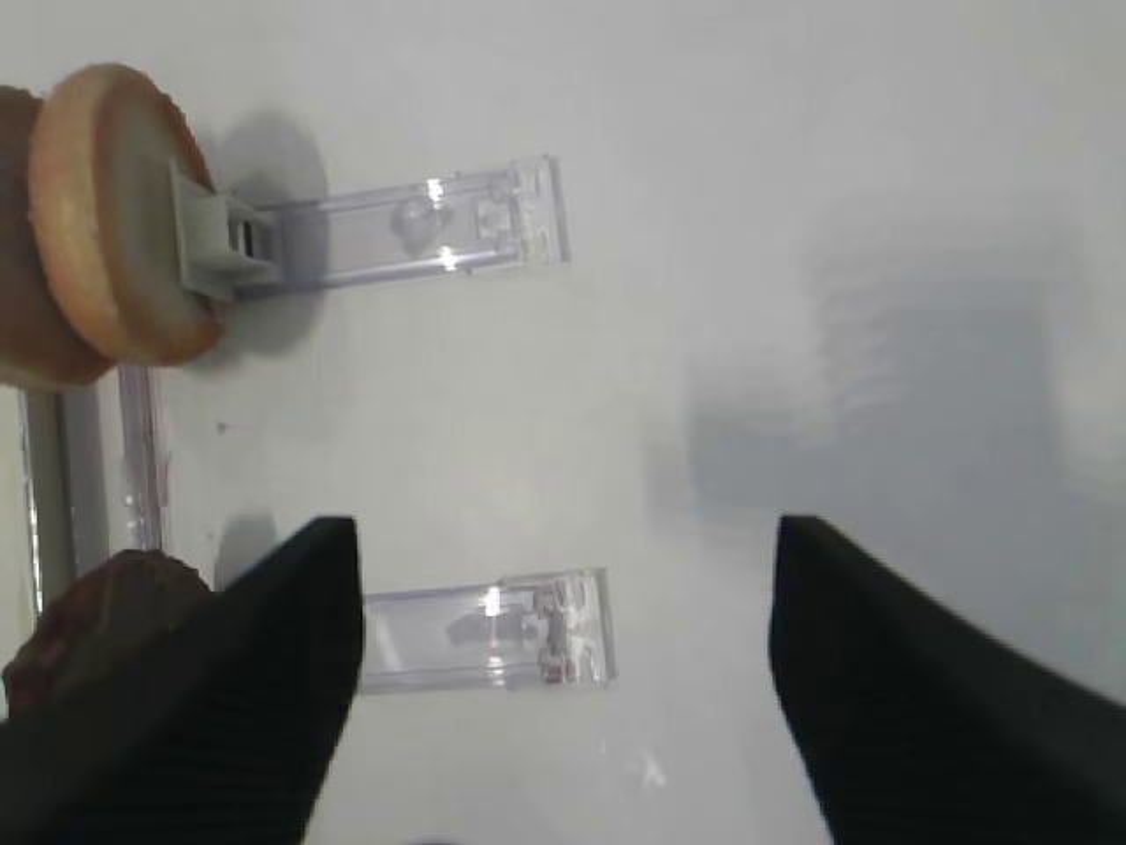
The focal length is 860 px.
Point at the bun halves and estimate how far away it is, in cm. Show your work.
Location: (97, 220)
Opposite edges: (112, 65), (133, 362)
Size in pixels = sqrt((133 - 112)^2 + (362 - 65)^2) = 298 px
Physical size: about 8.7 cm
Depth = focal length * physical size / size in pixels = 860 * 8.7 / 298 = 25.1 cm
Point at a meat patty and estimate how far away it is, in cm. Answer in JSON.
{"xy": [106, 617], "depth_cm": 25.4}
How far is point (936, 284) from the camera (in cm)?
28.5
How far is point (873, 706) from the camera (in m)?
0.088
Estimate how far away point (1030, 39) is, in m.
0.282
